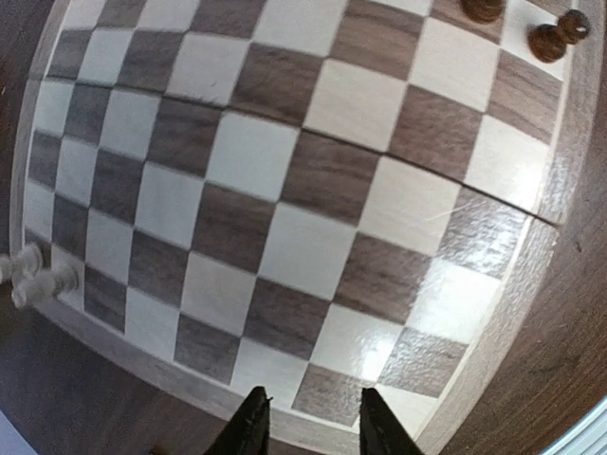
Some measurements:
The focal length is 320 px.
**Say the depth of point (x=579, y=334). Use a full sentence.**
The depth at point (x=579, y=334) is 0.13 m.

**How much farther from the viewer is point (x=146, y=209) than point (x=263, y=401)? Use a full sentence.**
The distance from the camera to point (x=146, y=209) exceeds that to point (x=263, y=401) by 0.04 m.

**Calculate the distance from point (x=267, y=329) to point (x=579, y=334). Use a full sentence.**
Measured point to point, point (x=267, y=329) and point (x=579, y=334) are 0.17 m apart.

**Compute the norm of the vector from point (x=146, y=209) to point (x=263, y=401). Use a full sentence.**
The vector from point (x=146, y=209) to point (x=263, y=401) has a length of 0.09 m.

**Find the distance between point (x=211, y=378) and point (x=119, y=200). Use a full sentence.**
Taking depth into account, point (x=211, y=378) and point (x=119, y=200) are 0.09 m apart.

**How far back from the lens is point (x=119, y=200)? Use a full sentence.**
The camera sees point (x=119, y=200) at a depth of 0.13 m.

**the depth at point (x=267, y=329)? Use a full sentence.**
From the viewpoint of this photo, point (x=267, y=329) is 0.13 m away.

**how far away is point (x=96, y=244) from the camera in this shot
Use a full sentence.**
From the lens, point (x=96, y=244) is about 0.13 m away.

